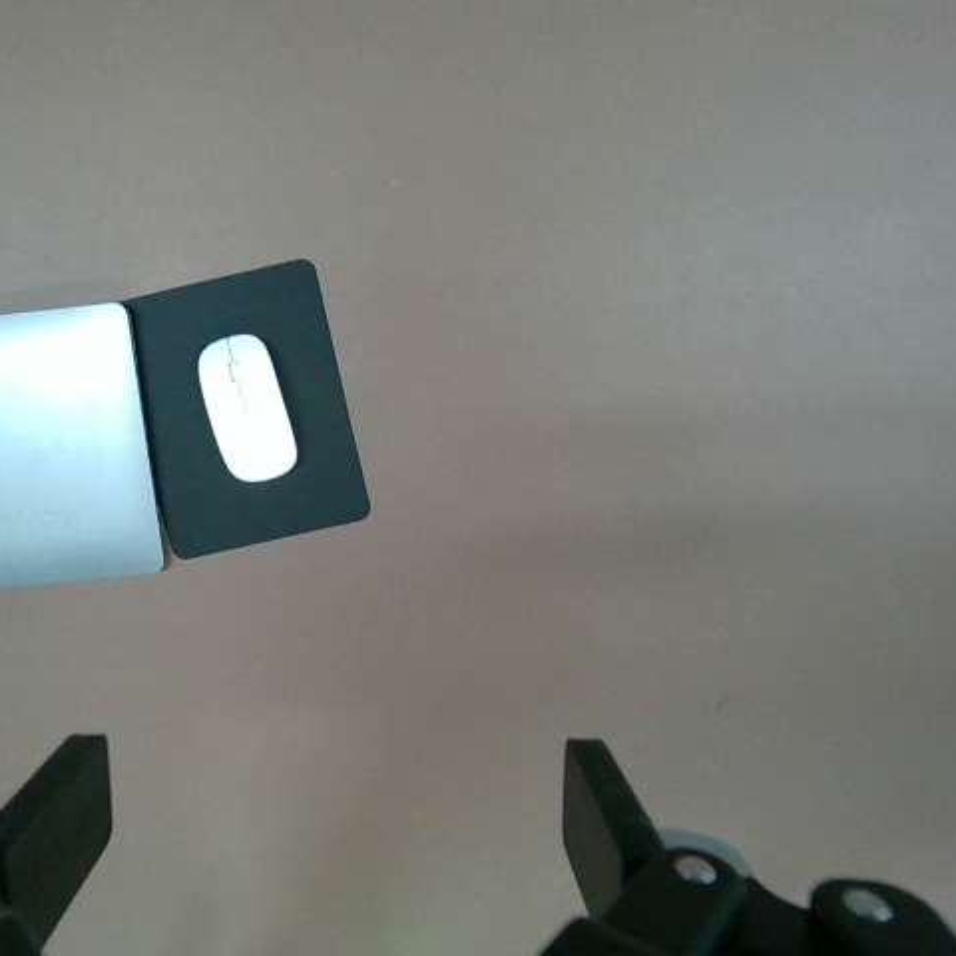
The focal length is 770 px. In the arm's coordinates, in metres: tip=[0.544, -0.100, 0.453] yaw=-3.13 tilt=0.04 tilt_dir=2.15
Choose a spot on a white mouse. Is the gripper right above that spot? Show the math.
White mouse: at (251, 429)
Going straight down, the gripper lands at: (359, 494)
Error right in the picture ~ -0.081 m
Error up in the picture ~ 0.054 m
Picture right, in the arm's axes = (cos(yaw), sin(yaw)) = (cos(-3.13), sin(-3.13)) = (-1.000, -0.012)
Picture up, in the arm's axes = (-sin(yaw), cos(yaw)) = (0.012, -1.000)
Move = error right * picture right + error up * picture up = -0.081 * (-1.000, -0.012) + 0.054 * (0.012, -1.000) = (0.082, -0.053) m
New position = tip + move = (0.544, -0.100) + (0.082, -0.053) = (0.626, -0.153) m
Length of the move = sqrt(0.082**2 + (-0.053)**2) = 0.098 m
Lined up (within 0.02 m)? 0.098 >= 0.02, so no
